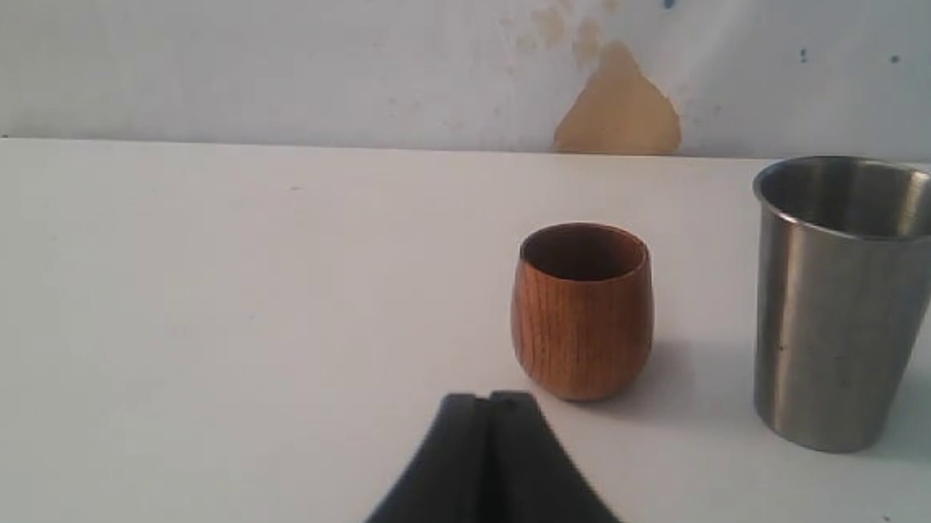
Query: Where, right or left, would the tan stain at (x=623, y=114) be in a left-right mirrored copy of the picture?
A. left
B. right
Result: A
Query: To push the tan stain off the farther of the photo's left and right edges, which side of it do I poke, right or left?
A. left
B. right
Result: B
